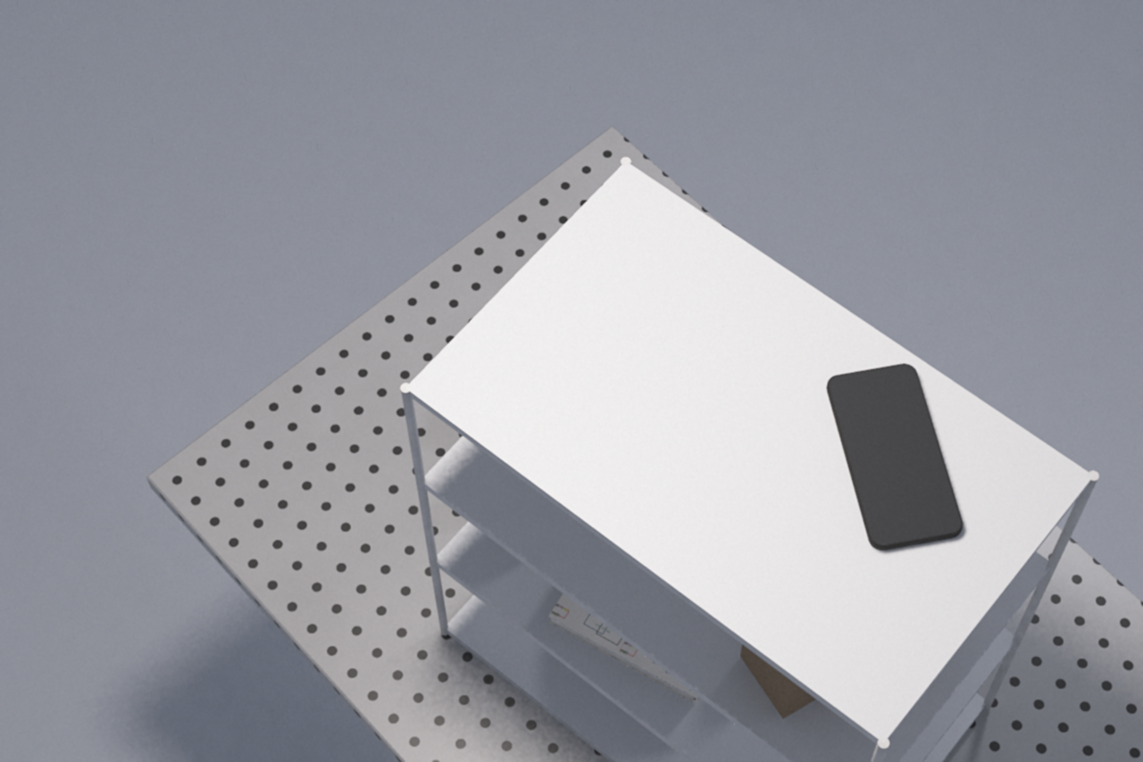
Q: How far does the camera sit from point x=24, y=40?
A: approximately 3.60 m
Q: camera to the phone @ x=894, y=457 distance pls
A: approximately 1.65 m
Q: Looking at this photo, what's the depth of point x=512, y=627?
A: approximately 2.14 m
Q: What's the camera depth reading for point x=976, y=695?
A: approximately 2.10 m
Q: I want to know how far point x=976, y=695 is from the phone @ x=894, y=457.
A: approximately 0.53 m
